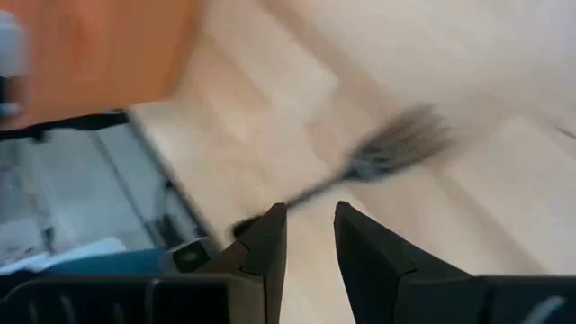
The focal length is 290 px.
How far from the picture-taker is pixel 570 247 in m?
0.132

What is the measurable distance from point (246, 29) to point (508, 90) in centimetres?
17.6

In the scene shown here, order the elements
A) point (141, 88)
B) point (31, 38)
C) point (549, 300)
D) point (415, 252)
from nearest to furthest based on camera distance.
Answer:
1. point (549, 300)
2. point (415, 252)
3. point (31, 38)
4. point (141, 88)

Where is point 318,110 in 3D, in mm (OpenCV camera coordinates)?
(22, -37, 199)

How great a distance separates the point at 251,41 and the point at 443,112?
0.476 feet

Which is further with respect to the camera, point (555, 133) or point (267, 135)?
point (267, 135)

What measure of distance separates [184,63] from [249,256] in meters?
0.253

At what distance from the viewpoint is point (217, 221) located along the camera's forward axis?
29.0 cm

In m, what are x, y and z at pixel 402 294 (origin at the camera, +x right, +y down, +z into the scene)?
(0.024, 0.027, 0.059)

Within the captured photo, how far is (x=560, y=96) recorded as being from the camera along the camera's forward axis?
12.5 cm

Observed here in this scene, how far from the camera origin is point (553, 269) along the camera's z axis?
13.7cm

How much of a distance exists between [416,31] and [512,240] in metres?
0.118

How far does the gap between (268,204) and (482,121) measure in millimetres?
160

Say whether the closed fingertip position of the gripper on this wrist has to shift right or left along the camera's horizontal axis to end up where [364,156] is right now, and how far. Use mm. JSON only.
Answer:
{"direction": "right", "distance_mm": 38}

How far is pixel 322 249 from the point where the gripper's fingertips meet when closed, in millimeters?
119

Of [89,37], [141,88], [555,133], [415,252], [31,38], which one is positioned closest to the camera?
[415,252]

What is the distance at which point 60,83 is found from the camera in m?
0.194

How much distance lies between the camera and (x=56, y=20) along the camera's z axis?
0.170 meters

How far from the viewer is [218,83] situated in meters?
0.253

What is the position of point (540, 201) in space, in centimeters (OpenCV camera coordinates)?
(12.0, 1.7, 13.6)

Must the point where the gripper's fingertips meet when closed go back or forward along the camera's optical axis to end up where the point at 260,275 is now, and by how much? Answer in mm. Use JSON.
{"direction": "back", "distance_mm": 52}

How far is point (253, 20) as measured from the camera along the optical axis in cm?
21.8

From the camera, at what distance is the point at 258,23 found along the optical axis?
0.215 m

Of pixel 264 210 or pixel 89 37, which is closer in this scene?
pixel 89 37

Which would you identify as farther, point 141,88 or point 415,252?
point 141,88

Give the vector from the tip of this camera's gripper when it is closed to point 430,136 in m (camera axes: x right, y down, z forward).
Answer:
(0.069, -0.034, 0.049)

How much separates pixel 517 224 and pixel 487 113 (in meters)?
0.057
